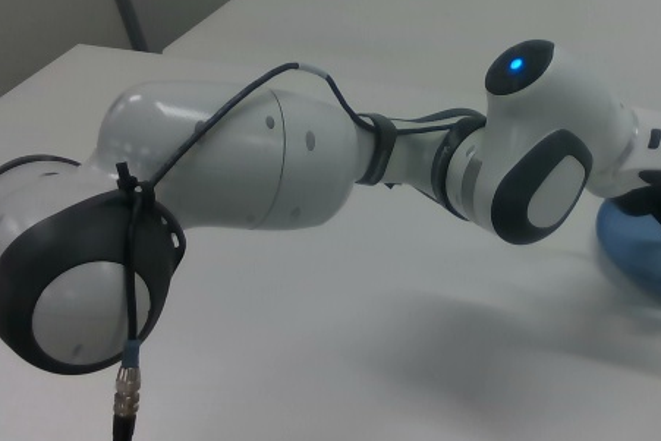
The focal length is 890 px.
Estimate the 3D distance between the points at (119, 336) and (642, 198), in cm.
52.4
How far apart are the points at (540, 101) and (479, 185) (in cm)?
9.1
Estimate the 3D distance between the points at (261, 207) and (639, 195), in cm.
40.3
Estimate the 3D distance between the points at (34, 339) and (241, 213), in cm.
16.3
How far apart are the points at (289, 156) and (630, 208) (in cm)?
40.5
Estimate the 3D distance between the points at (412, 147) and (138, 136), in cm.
30.5
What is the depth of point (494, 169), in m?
0.778
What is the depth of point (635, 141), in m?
0.836
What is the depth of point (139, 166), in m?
0.594
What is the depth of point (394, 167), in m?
0.834
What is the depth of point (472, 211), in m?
0.806
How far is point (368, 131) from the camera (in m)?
0.801
